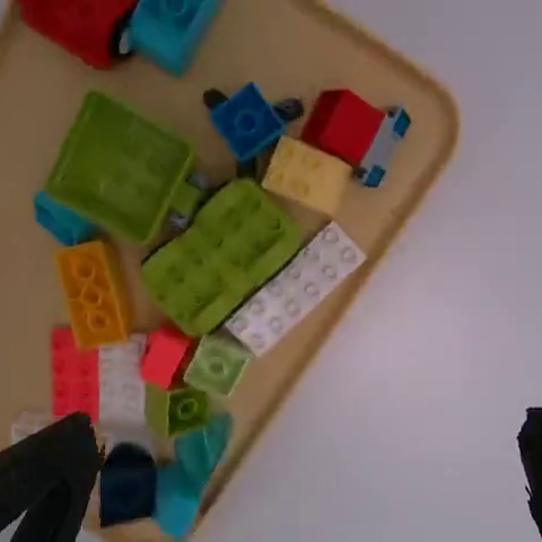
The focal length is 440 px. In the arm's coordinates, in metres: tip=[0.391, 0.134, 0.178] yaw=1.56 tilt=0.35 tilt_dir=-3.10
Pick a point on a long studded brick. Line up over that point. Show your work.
Long studded brick: pixel (293, 288)
Where the gripper would land: (316, 299)
Gap right in the picture ~ -0.015 m
Gap up in the picture ~ 0.007 m
Picture right, in the arm's axes = (cos(yaw), sin(yaw)) = (cos(1.56), sin(1.56)) = (0.011, 1.000)
Picture up, in the arm's axes = (-sin(yaw), cos(yaw)) = (-1.000, 0.011)
Move = gap right * picture right + gap up * picture up = -0.015 * (0.011, 1.000) + 0.007 * (-1.000, 0.011) = (-0.007, -0.015) m
New position = tip + move = (0.391, 0.134) + (-0.007, -0.015) = (0.384, 0.119) m
Length of the move = sqrt((-0.007)**2 + (-0.015)**2) = 0.017 m
Lined up to begin with (within 0.02 m)? 0.017 < 0.02, so yes
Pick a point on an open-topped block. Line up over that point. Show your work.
Open-topped block: pixel (120, 167)
Where the gripper would land: (316, 299)
Gap right in the picture ~ -0.108 m
Gap up in the picture ~ 0.079 m
Picture right, in the arm's axes = (cos(yaw), sin(yaw)) = (cos(1.56), sin(1.56)) = (0.011, 1.000)
Picture up, in the arm's axes = (-sin(yaw), cos(yaw)) = (-1.000, 0.011)
Move = gap right * picture right + gap up * picture up = -0.108 * (0.011, 1.000) + 0.079 * (-1.000, 0.011) = (-0.080, -0.107) m
New position = tip + move = (0.391, 0.134) + (-0.080, -0.107) = (0.311, 0.027) m
Length of the move = sqrt((-0.080)**2 + (-0.107)**2) = 0.134 m
Lined up to begin with (within 0.02 m)? 0.134 >= 0.02, so no
